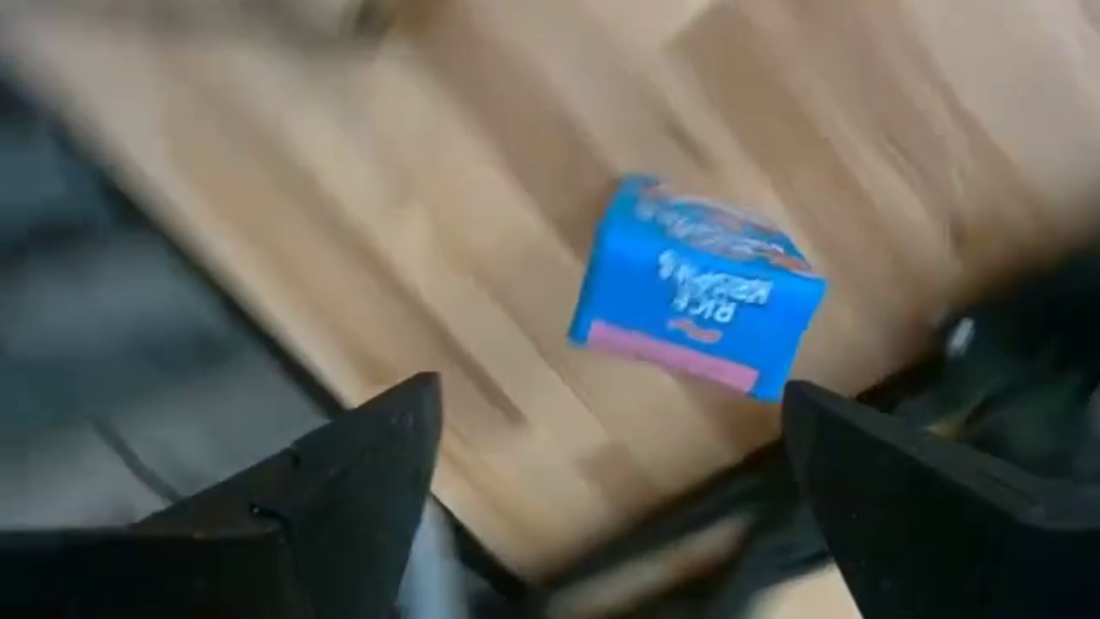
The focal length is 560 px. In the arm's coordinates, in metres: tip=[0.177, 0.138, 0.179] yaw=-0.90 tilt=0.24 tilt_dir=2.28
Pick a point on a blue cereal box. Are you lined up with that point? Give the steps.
Blue cereal box: pixel (696, 293)
Spot straight below the gripper: (650, 290)
Gap right in the picture ≈ 0.013 m
Gap up in the picture ≈ 0.001 m
Picture right, in the arm's axes = (cos(yaw), sin(yaw)) = (cos(-0.90), sin(-0.90)) = (0.622, -0.783)
Picture up, in the arm's axes = (-sin(yaw), cos(yaw)) = (0.783, 0.622)
Move = gap right * picture right + gap up * picture up = 0.013 * (0.622, -0.783) + 0.001 * (0.783, 0.622) = (0.009, -0.010) m
Goal = tip + move = (0.177, 0.138) + (0.009, -0.010) = (0.186, 0.128) m
Length of the move = sqrt(0.009^2 + (-0.010)^2) = 0.013 m
Lined up (within 0.02 m)? 0.013 < 0.02, so yes
